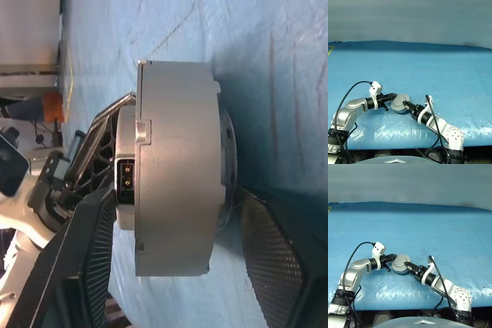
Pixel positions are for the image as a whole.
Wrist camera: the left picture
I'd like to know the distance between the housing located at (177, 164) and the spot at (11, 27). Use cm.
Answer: About 90.0 centimeters apart.
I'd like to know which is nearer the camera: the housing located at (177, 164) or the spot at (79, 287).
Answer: The spot at (79, 287) is closer to the camera.
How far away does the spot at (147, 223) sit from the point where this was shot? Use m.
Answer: Close to 0.086 meters.
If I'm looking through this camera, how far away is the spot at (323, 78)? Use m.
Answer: Estimated at 0.083 meters.
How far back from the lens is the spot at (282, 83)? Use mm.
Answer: Estimated at 96 millimeters.
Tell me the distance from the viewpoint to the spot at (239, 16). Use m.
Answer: 0.110 meters.
